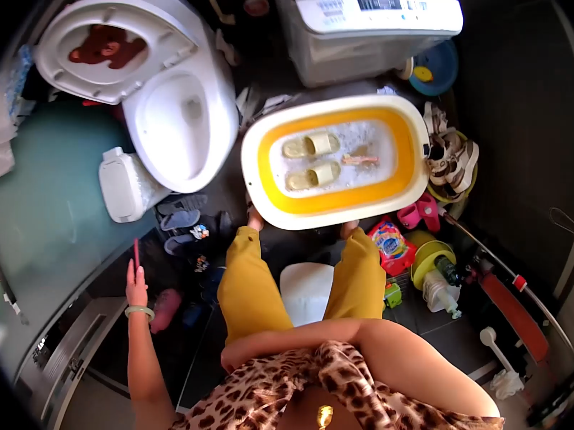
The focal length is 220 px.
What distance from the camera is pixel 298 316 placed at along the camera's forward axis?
1.094 metres

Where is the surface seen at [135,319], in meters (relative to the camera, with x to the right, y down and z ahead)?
(-0.329, 0.223, 0.351)

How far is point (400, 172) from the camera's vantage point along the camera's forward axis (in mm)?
895

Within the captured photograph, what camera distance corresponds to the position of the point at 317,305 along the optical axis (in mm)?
1045

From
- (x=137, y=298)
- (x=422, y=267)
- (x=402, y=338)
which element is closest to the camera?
(x=402, y=338)

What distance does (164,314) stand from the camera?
116.2 cm

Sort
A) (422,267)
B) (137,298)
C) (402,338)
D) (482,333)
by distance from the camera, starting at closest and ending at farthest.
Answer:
1. (402,338)
2. (137,298)
3. (482,333)
4. (422,267)

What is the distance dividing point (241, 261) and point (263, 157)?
1.448 feet

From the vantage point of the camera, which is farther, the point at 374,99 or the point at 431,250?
the point at 431,250

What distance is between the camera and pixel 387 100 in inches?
27.72

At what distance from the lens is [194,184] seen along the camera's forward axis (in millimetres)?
695

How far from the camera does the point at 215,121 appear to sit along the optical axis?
1.960ft

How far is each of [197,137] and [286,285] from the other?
0.792 meters

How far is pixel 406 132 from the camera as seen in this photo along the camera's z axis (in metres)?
0.788

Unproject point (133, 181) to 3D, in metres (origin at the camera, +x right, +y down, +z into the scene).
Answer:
(-0.609, -0.130, 0.713)

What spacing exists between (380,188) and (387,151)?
200mm

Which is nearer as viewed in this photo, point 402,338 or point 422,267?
point 402,338

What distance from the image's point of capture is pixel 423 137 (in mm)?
725

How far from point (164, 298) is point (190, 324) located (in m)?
0.269

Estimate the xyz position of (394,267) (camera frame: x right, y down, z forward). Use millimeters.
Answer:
(527, 259, 969)

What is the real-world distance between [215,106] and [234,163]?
57.2 cm

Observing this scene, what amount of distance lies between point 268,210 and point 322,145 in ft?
1.170

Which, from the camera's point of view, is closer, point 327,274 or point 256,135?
point 256,135
